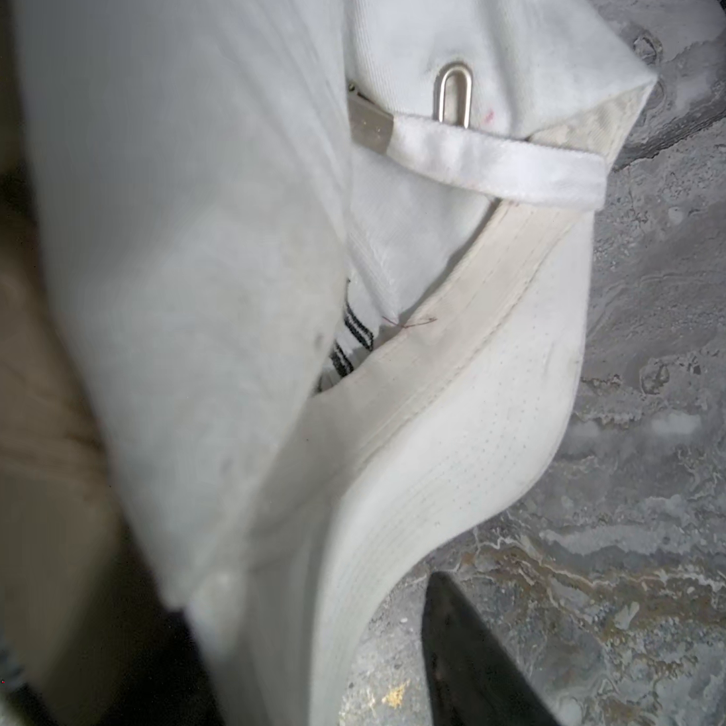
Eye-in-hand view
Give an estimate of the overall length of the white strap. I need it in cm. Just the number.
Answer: 7.6
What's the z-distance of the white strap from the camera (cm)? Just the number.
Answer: 14.5
